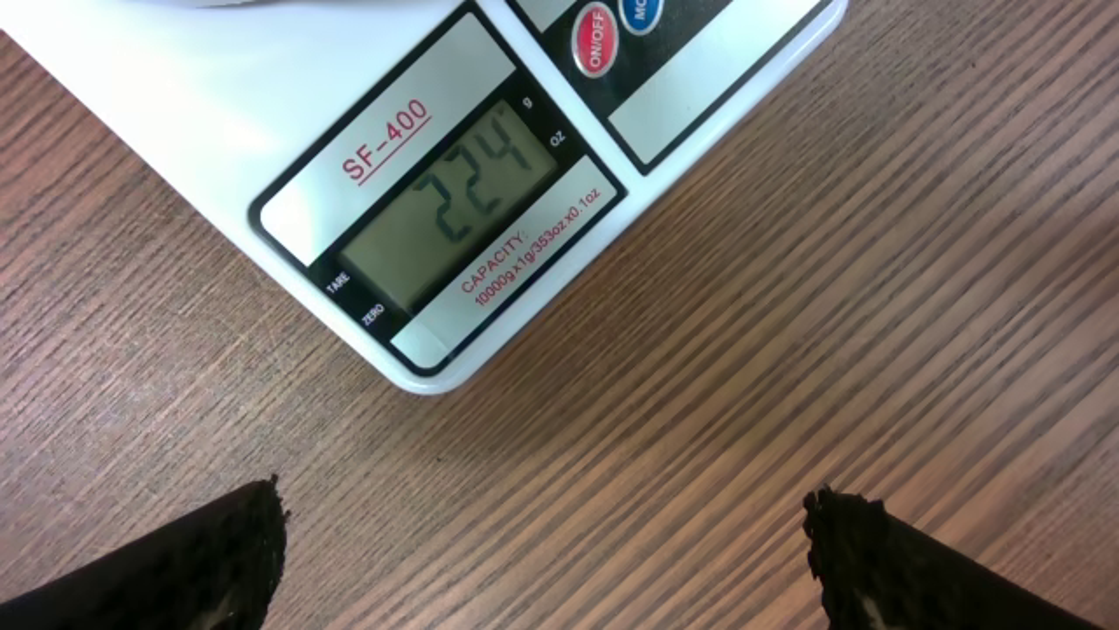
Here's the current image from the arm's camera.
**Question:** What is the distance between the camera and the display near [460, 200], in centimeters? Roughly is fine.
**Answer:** 13

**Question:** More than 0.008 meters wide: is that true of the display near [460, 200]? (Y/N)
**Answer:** Y

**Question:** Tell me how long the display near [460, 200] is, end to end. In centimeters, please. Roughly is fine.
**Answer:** 5

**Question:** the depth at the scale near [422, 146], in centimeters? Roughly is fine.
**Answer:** 13

